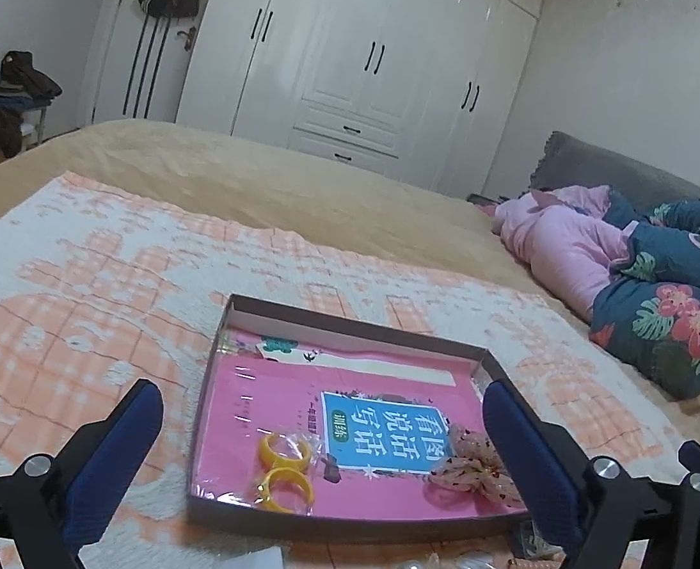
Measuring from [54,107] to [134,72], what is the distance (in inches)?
28.47

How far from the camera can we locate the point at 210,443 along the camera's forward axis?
25.1 centimetres

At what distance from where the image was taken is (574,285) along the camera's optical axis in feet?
2.856

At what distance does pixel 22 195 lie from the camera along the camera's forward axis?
1.470 feet

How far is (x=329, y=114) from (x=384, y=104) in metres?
0.406

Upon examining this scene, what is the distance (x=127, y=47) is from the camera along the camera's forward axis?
233.6cm

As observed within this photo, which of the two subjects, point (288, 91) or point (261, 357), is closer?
point (261, 357)

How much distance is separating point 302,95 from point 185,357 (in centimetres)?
248.8

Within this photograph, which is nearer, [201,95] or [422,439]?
[422,439]

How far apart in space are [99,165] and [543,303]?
1029mm

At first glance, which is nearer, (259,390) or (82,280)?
(259,390)

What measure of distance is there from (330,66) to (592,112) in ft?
5.737

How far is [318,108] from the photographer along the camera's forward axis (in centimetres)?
248.4

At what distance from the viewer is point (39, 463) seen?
0.055 m

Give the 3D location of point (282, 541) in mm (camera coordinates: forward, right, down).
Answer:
(205, -39, 160)

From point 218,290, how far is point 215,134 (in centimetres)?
131.0

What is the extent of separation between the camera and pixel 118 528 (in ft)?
0.540

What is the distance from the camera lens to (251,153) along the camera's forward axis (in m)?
1.321

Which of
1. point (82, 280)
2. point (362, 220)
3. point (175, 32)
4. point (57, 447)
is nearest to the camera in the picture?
point (57, 447)

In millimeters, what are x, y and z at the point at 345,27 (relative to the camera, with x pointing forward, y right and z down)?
(2247, -2, -1719)

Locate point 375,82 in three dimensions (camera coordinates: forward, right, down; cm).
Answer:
(247.6, 19.4, -138.9)

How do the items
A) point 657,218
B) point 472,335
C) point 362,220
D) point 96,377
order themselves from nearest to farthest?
1. point 96,377
2. point 472,335
3. point 362,220
4. point 657,218

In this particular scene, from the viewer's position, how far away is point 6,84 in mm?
1284
